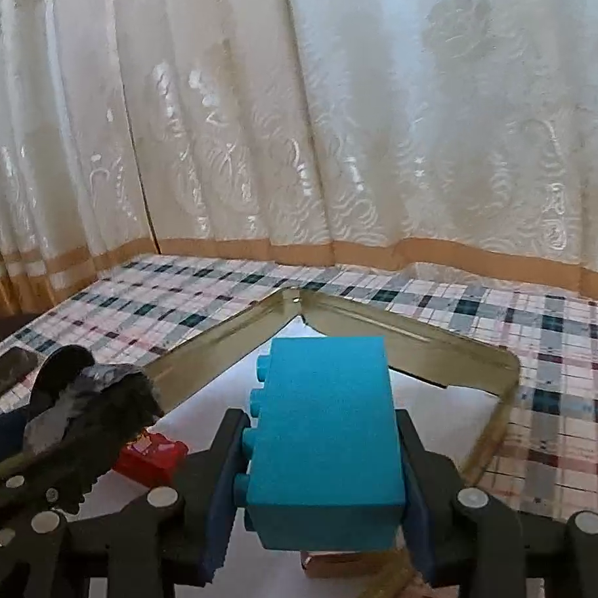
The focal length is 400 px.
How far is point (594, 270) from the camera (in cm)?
33.9
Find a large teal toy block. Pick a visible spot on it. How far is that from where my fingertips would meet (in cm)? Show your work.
Where the fingertips would meet: pixel (317, 427), depth ≈ 12.9 cm
Large teal toy block: pixel (321, 484), depth ≈ 8.8 cm
Forward = object depth - fingertip depth = 8.8 - 12.9 = -4.1 cm
Right of the fingertips ≈ 0.1 cm
Down from the fingertips ≈ 0.3 cm
Distance = √(forward² + right² + down²) = √((-4.1)² + 0.1² + 0.3²) = 4.1 cm
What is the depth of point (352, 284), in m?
0.443
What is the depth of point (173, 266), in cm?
57.2
